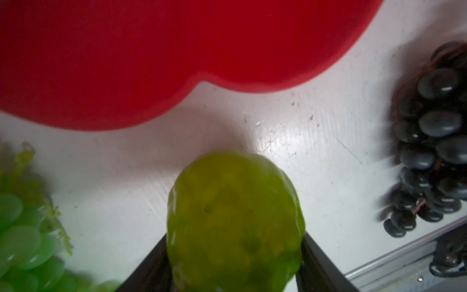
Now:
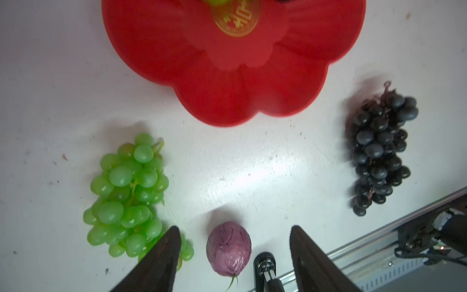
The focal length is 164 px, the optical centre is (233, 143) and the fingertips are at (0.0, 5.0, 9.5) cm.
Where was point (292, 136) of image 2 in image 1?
[295, 121]
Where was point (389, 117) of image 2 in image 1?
out of view
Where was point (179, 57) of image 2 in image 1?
out of view
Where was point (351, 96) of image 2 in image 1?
[412, 40]
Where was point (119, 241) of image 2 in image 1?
out of view
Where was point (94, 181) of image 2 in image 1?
out of view
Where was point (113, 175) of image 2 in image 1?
out of view
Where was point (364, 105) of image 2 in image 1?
[441, 57]
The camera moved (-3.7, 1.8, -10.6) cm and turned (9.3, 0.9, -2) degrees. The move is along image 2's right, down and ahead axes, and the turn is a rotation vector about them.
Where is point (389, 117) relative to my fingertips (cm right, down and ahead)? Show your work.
Same point in image 1: out of view, so can't triangulate
Estimated depth ~ 21.4 cm
Right of the camera ~ 20.5 cm
Down from the camera ~ -3.2 cm
Offset = (right, down, depth) - fingertips = (20.5, -3.2, 21.4) - (0.0, 5.0, 9.5) = (20.5, -8.2, 11.9) cm
If I closed now, would that point be between the fingertips? no
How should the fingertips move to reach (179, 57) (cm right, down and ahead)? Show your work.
Same point in image 1: out of view, so can't triangulate
Estimated depth ~ 17.7 cm
Right of the camera ~ -5.9 cm
Down from the camera ~ -8.8 cm
Offset = (right, down, depth) - fingertips = (-5.9, -8.8, 17.7) - (0.0, 5.0, 9.5) = (-5.9, -13.8, 8.2) cm
If I closed now, would that point be between the fingertips? no
